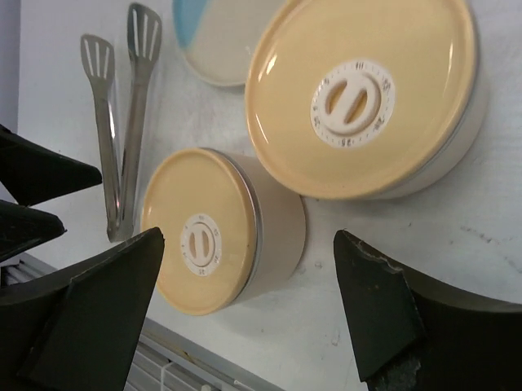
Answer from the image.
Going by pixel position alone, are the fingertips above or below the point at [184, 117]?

The fingertips appear below the point at [184, 117] in the image.

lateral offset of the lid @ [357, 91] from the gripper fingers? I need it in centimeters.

Roughly 5.0 cm right for the lid @ [357, 91].

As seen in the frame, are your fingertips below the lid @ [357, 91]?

Yes.

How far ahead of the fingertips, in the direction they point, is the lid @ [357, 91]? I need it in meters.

I'd say 0.050 m.

